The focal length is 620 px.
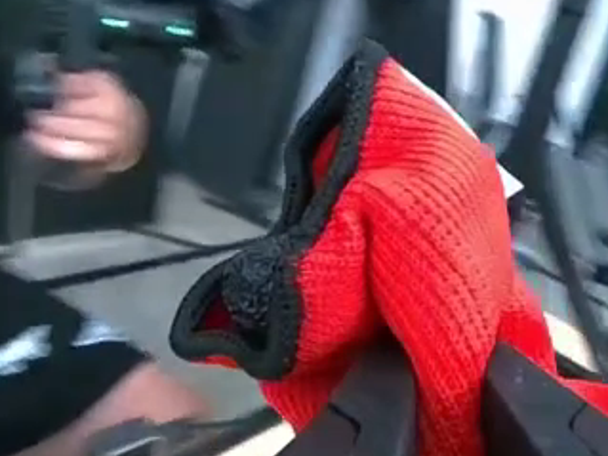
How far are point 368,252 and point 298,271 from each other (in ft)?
0.035

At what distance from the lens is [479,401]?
0.264ft

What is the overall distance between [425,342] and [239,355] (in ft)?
0.098

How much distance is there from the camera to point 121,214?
2.432m

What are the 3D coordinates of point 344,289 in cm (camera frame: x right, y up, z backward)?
(0.6, -0.9, -8.9)

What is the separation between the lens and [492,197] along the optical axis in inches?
3.82

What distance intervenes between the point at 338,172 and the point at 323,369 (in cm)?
3.0

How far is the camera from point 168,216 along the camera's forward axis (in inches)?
100.07

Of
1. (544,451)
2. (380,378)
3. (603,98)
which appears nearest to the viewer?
(544,451)

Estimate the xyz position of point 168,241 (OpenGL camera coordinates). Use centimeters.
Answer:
(-50.2, -5.2, -243.5)

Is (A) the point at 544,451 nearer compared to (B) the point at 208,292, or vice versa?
(A) the point at 544,451

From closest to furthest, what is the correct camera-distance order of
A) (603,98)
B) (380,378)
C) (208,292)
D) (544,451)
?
(544,451)
(380,378)
(208,292)
(603,98)

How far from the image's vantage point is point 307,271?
0.089 meters

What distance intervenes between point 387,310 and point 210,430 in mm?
494

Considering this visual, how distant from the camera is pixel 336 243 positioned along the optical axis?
0.090m

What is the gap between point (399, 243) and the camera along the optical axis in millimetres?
86

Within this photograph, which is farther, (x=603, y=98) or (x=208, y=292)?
(x=603, y=98)

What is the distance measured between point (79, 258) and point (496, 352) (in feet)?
7.427

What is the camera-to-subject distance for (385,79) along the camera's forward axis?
0.103 m

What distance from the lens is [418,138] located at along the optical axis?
0.098 m

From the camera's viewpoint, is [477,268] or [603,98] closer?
[477,268]

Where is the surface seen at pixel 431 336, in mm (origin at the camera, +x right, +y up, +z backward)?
(18, -15, -83)
